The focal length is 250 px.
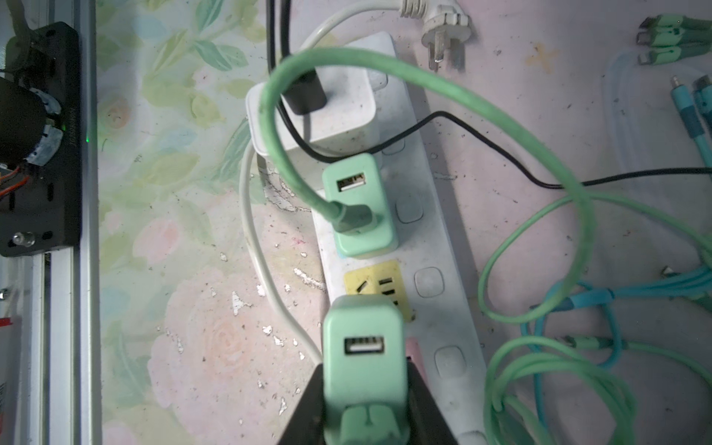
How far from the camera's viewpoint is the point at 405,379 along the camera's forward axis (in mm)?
76

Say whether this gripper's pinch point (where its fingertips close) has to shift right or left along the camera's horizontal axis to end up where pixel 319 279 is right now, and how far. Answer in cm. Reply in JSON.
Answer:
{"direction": "left", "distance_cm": 3.0}

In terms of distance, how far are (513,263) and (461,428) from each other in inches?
3.86

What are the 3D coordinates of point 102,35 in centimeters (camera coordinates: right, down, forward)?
(-24.5, -17.4, 23.7)

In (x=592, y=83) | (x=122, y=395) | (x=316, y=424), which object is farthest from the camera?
(x=122, y=395)

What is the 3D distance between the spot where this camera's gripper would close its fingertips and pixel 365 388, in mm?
21

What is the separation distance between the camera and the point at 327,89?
0.10m

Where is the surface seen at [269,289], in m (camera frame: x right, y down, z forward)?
(-0.068, 0.039, 0.183)

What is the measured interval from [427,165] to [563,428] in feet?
0.56

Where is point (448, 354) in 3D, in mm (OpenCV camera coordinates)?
(48, 63, 139)

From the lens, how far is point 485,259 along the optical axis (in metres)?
0.17

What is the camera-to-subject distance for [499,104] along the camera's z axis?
180 mm

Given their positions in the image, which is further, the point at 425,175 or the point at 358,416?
the point at 425,175

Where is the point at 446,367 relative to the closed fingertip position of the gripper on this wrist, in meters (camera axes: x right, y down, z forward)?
(0.047, 0.019, 0.044)

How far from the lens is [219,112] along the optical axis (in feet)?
0.69

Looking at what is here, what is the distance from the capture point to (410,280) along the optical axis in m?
0.15

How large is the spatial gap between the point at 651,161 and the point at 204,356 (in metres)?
0.34

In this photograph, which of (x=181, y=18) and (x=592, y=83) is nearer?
(x=592, y=83)

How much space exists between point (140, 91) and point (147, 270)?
0.491 feet

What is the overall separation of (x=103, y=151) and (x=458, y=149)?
302 millimetres

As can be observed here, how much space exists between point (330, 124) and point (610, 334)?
0.656 feet

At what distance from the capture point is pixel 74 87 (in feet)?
0.76

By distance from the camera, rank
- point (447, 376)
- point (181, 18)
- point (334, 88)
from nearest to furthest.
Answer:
point (334, 88) → point (447, 376) → point (181, 18)

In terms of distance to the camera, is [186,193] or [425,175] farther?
[186,193]

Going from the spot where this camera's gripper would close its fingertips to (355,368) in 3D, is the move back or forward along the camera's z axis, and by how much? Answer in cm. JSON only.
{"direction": "back", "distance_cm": 1.9}

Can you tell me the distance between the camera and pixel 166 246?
0.20 m

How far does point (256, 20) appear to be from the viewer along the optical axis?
21.6 cm
